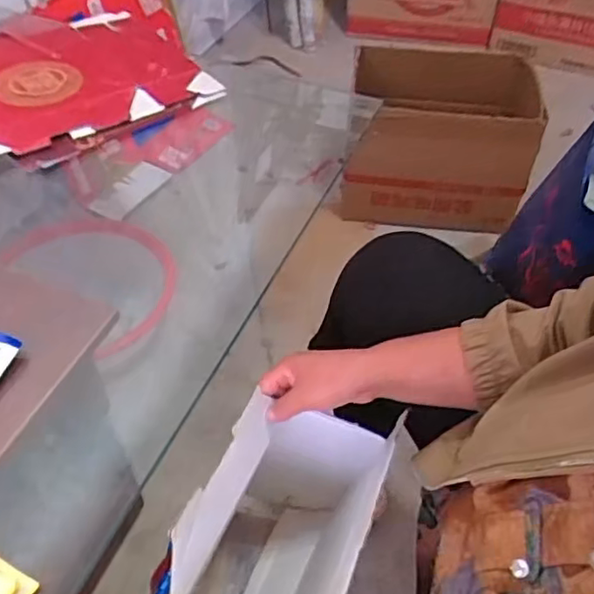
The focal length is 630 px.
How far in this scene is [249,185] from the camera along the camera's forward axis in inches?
63.33

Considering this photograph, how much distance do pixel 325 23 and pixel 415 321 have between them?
4.845 feet

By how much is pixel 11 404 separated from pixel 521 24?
5.907 feet

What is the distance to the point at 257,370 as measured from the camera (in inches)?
47.88

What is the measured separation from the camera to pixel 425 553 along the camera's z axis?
632 mm

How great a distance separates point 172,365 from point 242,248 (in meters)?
0.376

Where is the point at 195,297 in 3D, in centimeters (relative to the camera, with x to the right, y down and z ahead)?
(-21.2, 0.2, 132.2)

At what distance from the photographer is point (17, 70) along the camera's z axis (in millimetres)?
964

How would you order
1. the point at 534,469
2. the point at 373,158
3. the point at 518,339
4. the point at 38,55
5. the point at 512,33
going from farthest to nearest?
the point at 512,33
the point at 373,158
the point at 38,55
the point at 518,339
the point at 534,469

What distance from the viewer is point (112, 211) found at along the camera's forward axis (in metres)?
1.524

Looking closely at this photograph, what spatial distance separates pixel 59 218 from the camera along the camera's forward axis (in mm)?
1465

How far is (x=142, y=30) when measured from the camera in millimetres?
1125

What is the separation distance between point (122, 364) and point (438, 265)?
2.119 ft

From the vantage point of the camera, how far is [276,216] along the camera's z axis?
4.914 feet

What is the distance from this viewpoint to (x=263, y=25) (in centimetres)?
198.8

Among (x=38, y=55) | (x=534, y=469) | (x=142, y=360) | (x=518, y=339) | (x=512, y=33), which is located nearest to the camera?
(x=534, y=469)

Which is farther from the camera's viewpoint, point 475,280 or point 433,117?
point 433,117

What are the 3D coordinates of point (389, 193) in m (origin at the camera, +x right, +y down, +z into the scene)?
(0.204, -0.229, 1.387)

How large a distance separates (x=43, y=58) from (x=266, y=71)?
88.2 cm

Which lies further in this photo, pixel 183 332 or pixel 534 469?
pixel 183 332

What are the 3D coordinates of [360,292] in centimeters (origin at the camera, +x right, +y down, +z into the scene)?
(7.5, -0.5, 74.5)

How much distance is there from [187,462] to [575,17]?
1678 mm

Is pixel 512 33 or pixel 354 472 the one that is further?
pixel 512 33
